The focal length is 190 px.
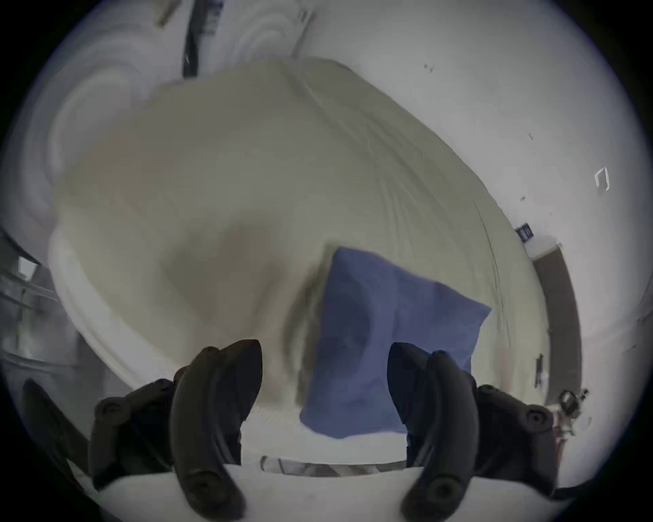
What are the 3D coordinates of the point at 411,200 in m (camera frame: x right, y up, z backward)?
(0.152, 0.110, -0.316)

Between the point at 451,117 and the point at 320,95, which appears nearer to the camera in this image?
the point at 320,95

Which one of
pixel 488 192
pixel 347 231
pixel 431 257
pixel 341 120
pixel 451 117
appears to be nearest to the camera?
pixel 347 231

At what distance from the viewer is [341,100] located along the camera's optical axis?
15.44 inches

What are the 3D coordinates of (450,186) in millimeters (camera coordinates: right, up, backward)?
(356, 218, -455)

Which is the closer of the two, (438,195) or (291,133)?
(291,133)

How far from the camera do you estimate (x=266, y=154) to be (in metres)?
0.227

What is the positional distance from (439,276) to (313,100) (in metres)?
0.441

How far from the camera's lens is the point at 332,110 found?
13.42 inches

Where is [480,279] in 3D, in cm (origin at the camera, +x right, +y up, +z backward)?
(34.4, -4.0, -34.1)

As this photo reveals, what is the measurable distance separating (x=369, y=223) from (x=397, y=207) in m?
0.075

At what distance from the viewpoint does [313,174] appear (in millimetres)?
246

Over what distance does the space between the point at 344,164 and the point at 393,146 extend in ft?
0.661

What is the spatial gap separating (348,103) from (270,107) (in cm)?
25.5

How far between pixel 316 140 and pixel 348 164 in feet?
0.221

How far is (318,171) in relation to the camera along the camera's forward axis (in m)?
0.249

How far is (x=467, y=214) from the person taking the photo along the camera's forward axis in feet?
1.424

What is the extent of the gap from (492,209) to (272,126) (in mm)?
1009

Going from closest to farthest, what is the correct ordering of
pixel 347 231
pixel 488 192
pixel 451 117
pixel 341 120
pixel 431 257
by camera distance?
pixel 347 231 → pixel 431 257 → pixel 341 120 → pixel 451 117 → pixel 488 192

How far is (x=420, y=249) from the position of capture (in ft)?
0.911

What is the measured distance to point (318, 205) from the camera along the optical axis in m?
0.232

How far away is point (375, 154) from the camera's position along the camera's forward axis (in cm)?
32.8

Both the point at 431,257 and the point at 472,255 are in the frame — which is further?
the point at 472,255
